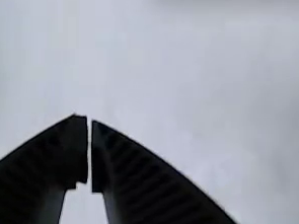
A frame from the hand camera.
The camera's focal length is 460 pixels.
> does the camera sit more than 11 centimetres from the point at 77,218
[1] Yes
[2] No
1
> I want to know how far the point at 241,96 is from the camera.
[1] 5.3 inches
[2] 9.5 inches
2
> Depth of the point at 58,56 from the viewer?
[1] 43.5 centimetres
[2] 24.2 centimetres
2
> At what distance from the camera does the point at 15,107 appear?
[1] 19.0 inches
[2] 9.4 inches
2
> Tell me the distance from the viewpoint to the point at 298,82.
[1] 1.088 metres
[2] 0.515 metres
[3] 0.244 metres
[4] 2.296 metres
3
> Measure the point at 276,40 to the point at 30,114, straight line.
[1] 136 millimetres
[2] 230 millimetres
1
